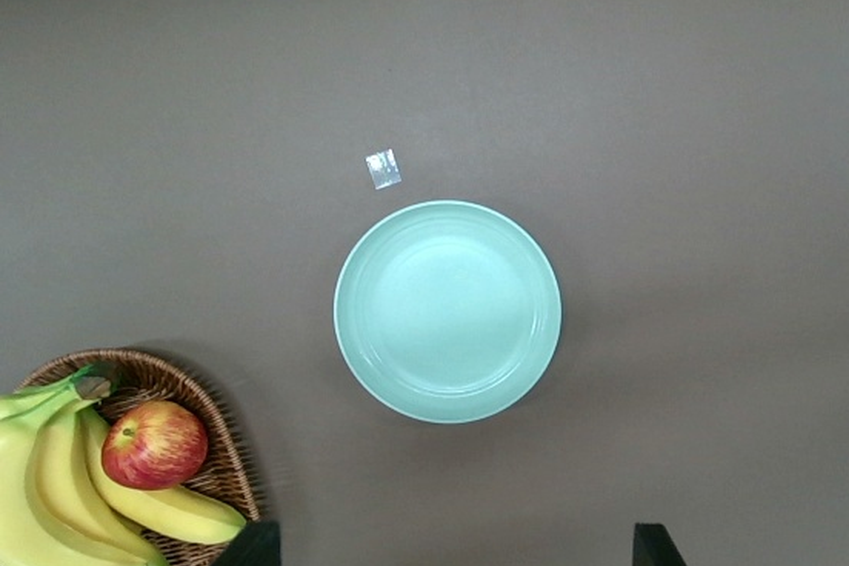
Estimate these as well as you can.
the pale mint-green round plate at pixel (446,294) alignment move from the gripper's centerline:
Left 1.4 inches, up 1.7 inches.
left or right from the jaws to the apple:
Left.
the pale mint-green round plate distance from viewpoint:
21.3 inches.
